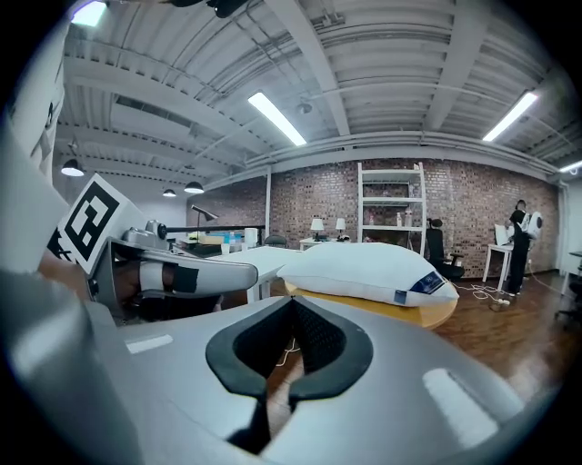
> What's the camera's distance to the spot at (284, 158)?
Roughly 3.238 m.
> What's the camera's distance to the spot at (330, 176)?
Roughly 2.759 m.
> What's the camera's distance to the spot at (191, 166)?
Roughly 3.220 m.
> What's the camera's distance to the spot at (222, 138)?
Roughly 2.110 m.
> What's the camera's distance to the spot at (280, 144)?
Roughly 3.081 m.
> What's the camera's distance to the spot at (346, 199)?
Roughly 2.621 m.
